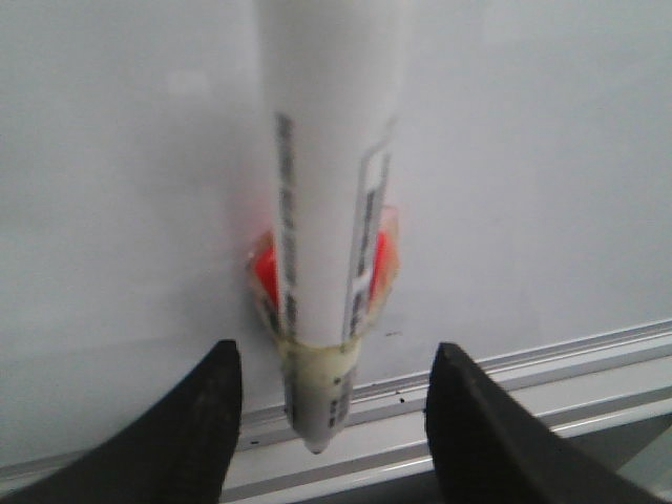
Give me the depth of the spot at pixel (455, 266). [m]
Approx. 0.128 m.
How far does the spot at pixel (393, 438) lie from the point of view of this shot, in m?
Approx. 0.209 m.
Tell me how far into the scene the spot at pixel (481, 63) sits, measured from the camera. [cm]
Approx. 8.5 cm.
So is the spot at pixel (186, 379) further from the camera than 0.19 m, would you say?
No.
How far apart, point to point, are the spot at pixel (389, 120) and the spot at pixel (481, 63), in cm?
Approx. 1.7 cm.
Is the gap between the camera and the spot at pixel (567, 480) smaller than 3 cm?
No.
